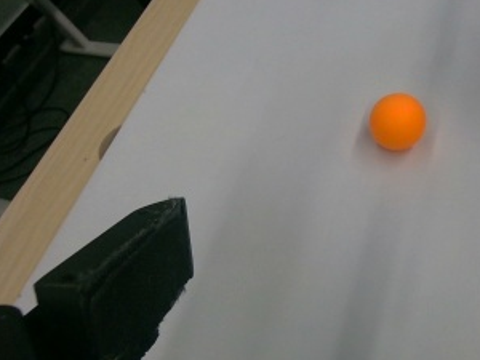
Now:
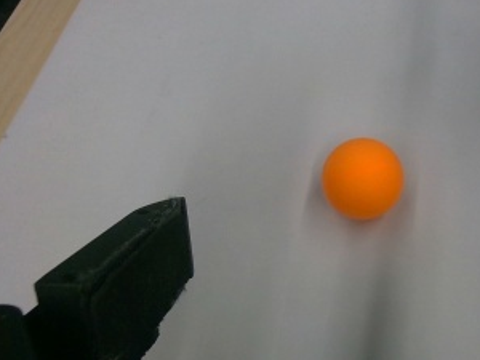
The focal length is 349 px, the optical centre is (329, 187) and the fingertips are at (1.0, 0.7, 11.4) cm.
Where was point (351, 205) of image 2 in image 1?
[388, 138]
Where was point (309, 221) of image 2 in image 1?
[356, 155]
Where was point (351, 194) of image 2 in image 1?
[388, 129]
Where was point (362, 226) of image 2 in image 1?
[394, 157]
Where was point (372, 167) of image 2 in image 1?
[403, 112]
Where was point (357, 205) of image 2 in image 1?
[392, 138]
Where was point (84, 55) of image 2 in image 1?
[199, 39]
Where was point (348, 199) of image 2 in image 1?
[386, 133]
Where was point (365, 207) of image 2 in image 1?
[398, 139]
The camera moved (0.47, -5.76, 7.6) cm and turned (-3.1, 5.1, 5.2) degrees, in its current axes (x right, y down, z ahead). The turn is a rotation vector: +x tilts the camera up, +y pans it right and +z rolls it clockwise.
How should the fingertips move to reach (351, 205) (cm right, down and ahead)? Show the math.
Same point in image 1: (388, 138)
Lens distortion: small
With the camera's turn undone = (388, 138) rotated by (3.1, -5.1, -5.2) degrees = (351, 115)
Disparity in y = 115 - 205 = -90 px
Pixels from centre = 115 - 187 = -72 px
Depth = (focal length × move down - pixels from centre × move ahead) / disparity = (349 × (-5.76) - (-72) × 7.6) / (-90) = (-2010.24 - (-547.2)) / (-90) = -1463.04 / (-90) = 16.3 cm
Right of the camera = (x - centre x) × depth / focal length = (351 - 329) × 16.3 / 349 = 1.0 cm
Down from the camera = (y - centre y) × depth / focal length = (205 - 187) × 16.3 / 349 = 0.8 cm
From the fingertips = (right, down, depth) - fingertips = (1.0, 0.8, 16.3) - (1.0, 0.7, 11.4) = (0.0, 0.1, 4.9) cm
Would the fingertips close on that exact spot? no
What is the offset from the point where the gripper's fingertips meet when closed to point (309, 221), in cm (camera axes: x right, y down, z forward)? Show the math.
Same point in image 1: (356, 155)
Lens distortion: small
With the camera's turn undone = (356, 155) rotated by (3.1, -5.1, -5.2) degrees = (321, 135)
Disparity in y = 135 - 221 = -86 px
Pixels from centre = 135 - 187 = -52 px
Depth = (focal length × move down - pixels from centre × move ahead) / disparity = (349 × (-5.76) - (-52) × 7.6) / (-86) = (-2010.24 - (-395.2)) / (-86) = -1615.04 / (-86) = 18.8 cm
Right of the camera = (x - centre x) × depth / focal length = (309 - 329) × 18.8 / 349 = -1.1 cm
Down from the camera = (y - centre y) × depth / focal length = (221 - 187) × 18.8 / 349 = 1.8 cm
From the fingertips = (right, down, depth) - fingertips = (-1.1, 1.8, 18.8) - (1.0, 0.7, 11.4) = (-2.1, 1.1, 7.4) cm
Would the fingertips close on that exact spot? no
